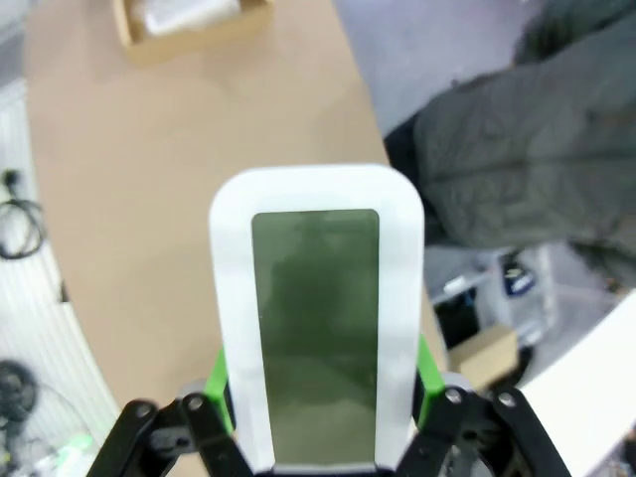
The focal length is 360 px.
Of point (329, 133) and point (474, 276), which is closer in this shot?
point (329, 133)

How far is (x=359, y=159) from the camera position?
59.7 cm

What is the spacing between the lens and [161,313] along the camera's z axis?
54.7 centimetres

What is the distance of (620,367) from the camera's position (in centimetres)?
81.7

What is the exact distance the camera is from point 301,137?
0.575 metres

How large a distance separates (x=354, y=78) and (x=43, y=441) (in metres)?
1.083

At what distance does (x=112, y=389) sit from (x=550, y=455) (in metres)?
0.658

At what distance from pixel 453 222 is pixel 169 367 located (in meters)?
0.609

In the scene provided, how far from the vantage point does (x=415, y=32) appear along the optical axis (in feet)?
5.131

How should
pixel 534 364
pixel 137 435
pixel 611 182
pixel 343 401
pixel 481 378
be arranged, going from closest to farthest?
pixel 137 435 → pixel 343 401 → pixel 611 182 → pixel 481 378 → pixel 534 364

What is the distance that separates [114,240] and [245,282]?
1.709ft

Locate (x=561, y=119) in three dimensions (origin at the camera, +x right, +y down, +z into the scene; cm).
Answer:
(32.8, -17.1, 38.9)

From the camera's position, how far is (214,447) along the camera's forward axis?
3.27 inches

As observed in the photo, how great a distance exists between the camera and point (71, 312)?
2.074 ft

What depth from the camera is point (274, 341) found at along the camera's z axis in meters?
0.109

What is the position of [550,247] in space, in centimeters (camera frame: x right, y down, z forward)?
(134.9, 0.4, 181.2)

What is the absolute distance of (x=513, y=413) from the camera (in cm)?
8.8

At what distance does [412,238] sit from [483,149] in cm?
53.4

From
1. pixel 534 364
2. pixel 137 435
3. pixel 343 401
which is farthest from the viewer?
pixel 534 364

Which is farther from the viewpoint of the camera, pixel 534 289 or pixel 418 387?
pixel 534 289

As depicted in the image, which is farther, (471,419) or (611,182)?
(611,182)

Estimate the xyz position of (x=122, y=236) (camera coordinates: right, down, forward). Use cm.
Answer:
(-31.4, -1.8, 52.8)

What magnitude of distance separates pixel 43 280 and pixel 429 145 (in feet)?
2.819
